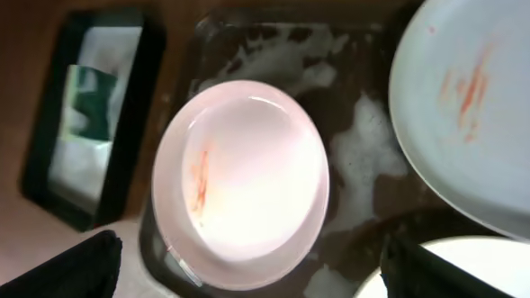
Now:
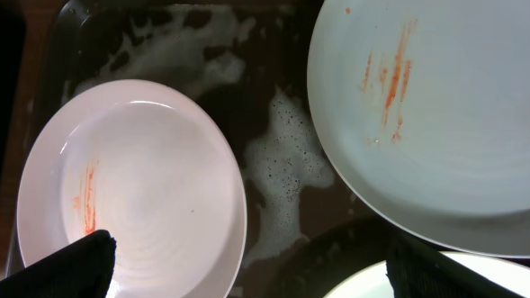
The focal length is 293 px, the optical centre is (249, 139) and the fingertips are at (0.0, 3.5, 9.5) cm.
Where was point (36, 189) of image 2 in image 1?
[167, 159]
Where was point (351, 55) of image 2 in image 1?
[431, 67]
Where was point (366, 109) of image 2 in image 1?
[442, 113]
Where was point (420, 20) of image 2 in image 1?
[502, 38]
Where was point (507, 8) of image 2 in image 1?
out of view
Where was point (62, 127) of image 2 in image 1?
[188, 115]
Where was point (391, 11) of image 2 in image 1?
[473, 31]
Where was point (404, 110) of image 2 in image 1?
[479, 116]
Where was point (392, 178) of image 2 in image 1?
[462, 173]
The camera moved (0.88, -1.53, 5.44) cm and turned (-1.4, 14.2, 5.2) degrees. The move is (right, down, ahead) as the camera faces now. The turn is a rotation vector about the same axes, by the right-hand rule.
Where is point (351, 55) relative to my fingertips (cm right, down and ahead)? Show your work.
In image 1: (431, 67)
Lens distortion: small, but there's too little parallax to triangulate reliably
Depth by eye ≈ 17.3 cm
Right of the camera = (x - centre x) * depth / focal length = (351 - 249) * 17.3 / 293 = 6.0 cm
Down from the camera = (y - centre y) * depth / focal length = (55 - 139) * 17.3 / 293 = -5.0 cm
Offset = (right, down, depth) - fingertips = (6.0, -5.0, 17.3) - (0.0, 3.5, 9.5) = (6.0, -8.5, 7.8) cm
Would the fingertips close on that exact spot? no
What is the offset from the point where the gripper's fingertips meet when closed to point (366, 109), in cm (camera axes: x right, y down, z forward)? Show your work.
In image 1: (442, 113)
Lens distortion: small, but there's too little parallax to triangulate reliably
Depth by eye ≈ 17.5 cm
Right of the camera = (x - centre x) * depth / focal length = (366 - 249) * 17.5 / 293 = 7.0 cm
Down from the camera = (y - centre y) * depth / focal length = (109 - 139) * 17.5 / 293 = -1.8 cm
Offset = (right, down, depth) - fingertips = (7.0, -1.8, 17.5) - (0.0, 3.5, 9.5) = (7.0, -5.3, 8.0) cm
Would the fingertips close on that exact spot? no
